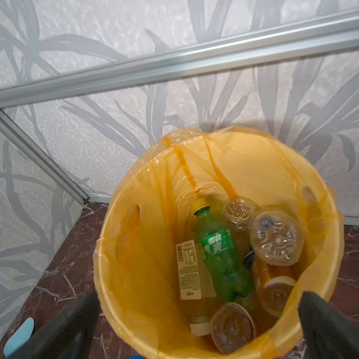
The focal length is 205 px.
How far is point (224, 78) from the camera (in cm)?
34.2
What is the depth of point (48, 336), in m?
0.07
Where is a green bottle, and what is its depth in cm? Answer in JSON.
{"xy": [219, 261], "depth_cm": 32.6}
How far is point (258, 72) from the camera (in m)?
0.32
